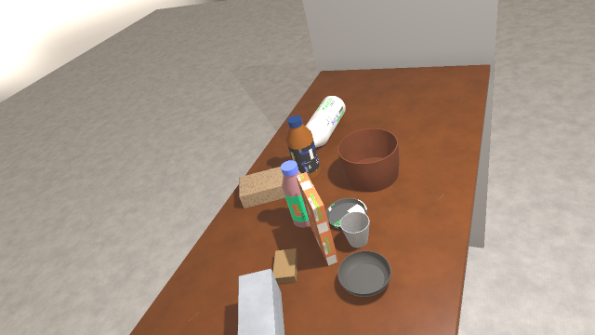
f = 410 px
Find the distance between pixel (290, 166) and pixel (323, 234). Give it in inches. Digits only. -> 6
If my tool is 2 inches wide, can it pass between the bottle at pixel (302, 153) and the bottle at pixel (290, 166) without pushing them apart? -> Yes
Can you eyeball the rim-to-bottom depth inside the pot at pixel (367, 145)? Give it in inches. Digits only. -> 3
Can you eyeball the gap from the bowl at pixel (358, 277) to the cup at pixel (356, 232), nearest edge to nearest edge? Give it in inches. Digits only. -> 1
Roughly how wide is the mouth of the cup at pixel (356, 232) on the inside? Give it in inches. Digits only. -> 2
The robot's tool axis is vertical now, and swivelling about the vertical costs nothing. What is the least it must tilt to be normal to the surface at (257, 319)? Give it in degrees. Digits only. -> 0
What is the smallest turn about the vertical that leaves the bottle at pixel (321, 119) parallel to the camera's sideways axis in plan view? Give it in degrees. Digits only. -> 66
